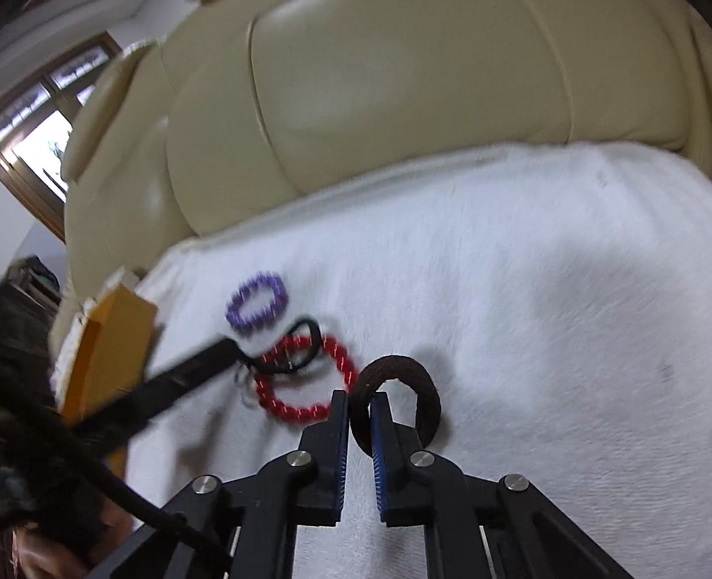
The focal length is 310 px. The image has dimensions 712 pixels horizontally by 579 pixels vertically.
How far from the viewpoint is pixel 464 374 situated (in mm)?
128

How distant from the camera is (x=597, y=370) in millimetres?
96

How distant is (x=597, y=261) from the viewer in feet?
0.407

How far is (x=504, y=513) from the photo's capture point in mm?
53

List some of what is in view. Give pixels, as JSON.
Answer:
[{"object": "purple bead bracelet", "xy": [256, 305]}, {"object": "bright window", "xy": [38, 138]}]

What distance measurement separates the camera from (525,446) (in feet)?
0.314

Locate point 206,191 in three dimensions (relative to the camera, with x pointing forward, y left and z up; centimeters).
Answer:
(35.2, 19.3, 13.1)

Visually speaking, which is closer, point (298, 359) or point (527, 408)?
point (527, 408)

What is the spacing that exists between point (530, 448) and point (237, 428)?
159 mm

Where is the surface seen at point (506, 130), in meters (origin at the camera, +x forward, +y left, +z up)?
(0.211, -0.126, 0.138)

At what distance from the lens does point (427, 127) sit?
230mm

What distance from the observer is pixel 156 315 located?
30.3 cm

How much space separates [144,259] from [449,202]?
0.524m

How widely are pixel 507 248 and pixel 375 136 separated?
15.9 centimetres

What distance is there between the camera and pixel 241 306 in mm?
235

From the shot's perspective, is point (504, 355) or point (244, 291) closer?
point (504, 355)

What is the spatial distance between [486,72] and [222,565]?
12.42 inches

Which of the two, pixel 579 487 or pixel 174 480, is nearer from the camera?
pixel 579 487
